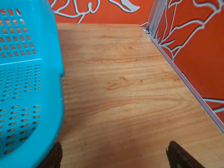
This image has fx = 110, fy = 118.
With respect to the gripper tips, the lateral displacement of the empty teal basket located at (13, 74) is 19.4 cm to the left.
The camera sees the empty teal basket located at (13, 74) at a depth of 21.1 cm.
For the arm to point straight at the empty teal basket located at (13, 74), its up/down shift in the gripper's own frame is 0.8 cm up.
